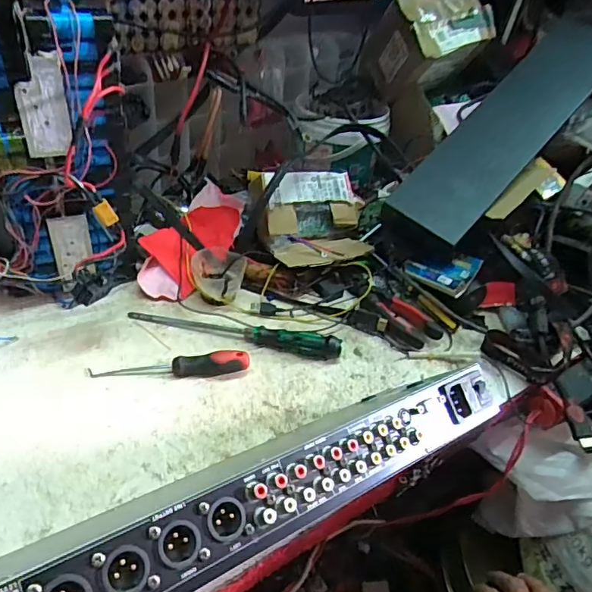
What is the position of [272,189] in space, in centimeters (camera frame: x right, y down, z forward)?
(-2.9, -12.3, 60.3)

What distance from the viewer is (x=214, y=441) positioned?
17.73 inches

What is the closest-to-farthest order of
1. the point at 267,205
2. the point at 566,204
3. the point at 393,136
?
the point at 267,205, the point at 566,204, the point at 393,136

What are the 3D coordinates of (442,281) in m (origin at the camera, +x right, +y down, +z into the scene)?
(0.172, -0.016, 0.610)

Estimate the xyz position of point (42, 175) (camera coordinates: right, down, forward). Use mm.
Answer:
(-243, -115, 481)

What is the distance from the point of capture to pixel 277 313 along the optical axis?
0.59 m

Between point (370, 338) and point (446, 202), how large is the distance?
19.4 centimetres

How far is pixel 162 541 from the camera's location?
22.6 cm

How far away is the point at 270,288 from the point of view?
62.5 cm

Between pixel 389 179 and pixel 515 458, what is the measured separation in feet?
1.49

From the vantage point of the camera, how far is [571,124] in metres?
0.78

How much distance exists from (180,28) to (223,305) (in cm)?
36.1

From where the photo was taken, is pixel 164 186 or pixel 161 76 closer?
pixel 161 76

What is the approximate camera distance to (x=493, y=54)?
2.811ft

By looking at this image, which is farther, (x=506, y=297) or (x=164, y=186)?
(x=164, y=186)

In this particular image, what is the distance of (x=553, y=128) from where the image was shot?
0.69m

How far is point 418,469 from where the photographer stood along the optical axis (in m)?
0.47

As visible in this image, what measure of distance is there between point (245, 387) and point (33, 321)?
0.25 m

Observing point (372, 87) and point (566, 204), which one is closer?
point (566, 204)

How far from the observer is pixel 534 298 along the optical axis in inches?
23.44

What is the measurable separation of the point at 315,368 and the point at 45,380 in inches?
10.80

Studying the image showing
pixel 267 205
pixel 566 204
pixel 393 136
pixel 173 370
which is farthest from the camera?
pixel 393 136

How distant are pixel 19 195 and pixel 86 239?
0.08 metres
